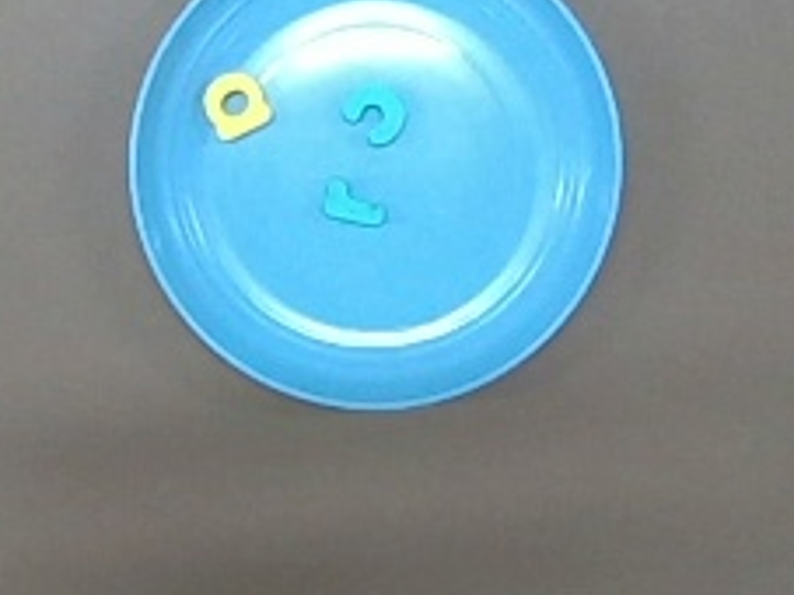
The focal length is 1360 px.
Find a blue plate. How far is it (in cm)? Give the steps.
Pixel: (477, 253)
Edge pixels: (127, 164), (624, 164)
Size in pixels = 624 − 127 = 497 px
Real size ≈ 19.9 cm
Distance = focal length × real size / size in pixels = 1360 × 19.9 / 497 = 54.5 cm
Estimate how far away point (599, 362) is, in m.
0.577
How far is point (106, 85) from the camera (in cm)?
56.6
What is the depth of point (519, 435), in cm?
58.2
